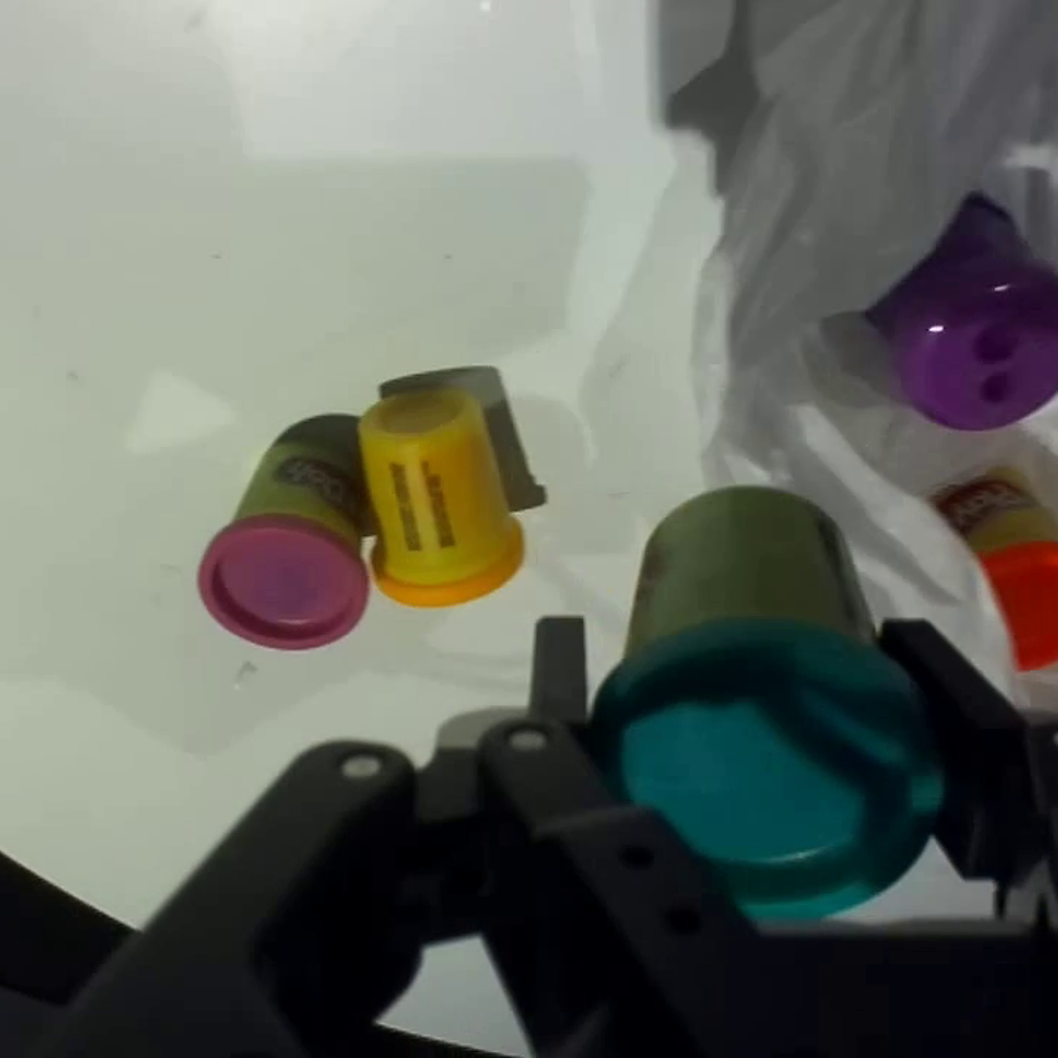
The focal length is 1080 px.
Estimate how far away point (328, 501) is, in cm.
32.9
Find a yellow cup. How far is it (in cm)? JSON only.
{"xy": [448, 553], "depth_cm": 32.9}
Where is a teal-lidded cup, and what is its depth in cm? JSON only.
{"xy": [761, 736], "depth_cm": 14.2}
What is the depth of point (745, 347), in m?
0.231
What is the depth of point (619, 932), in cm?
8.6
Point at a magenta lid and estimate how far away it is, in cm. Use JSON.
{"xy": [278, 570], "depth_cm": 32.5}
